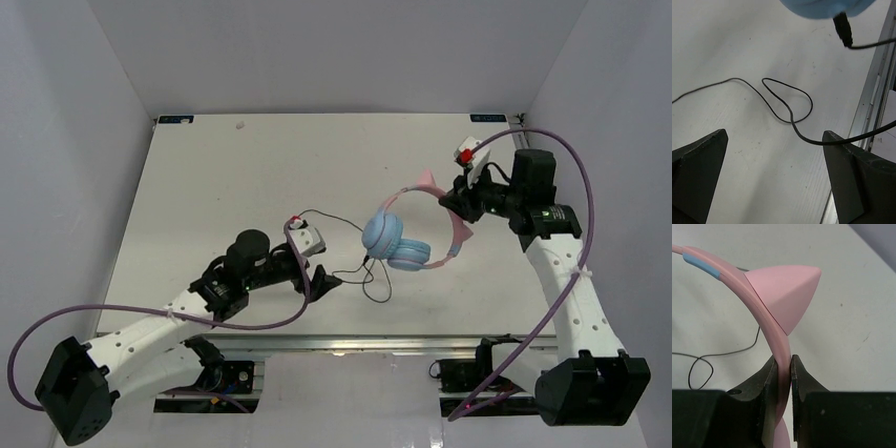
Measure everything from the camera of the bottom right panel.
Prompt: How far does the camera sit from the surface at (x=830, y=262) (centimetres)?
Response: The depth is 54 centimetres.

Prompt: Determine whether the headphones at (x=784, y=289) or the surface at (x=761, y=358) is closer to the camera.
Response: Going with the headphones at (x=784, y=289).

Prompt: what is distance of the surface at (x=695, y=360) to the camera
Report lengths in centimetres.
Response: Close to 43 centimetres.

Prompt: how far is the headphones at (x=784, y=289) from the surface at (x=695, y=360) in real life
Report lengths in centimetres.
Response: Looks like 39 centimetres.

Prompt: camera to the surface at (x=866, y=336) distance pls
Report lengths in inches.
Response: Depth: 18 inches.

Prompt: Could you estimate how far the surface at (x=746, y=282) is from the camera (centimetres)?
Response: Somewhere near 11 centimetres.

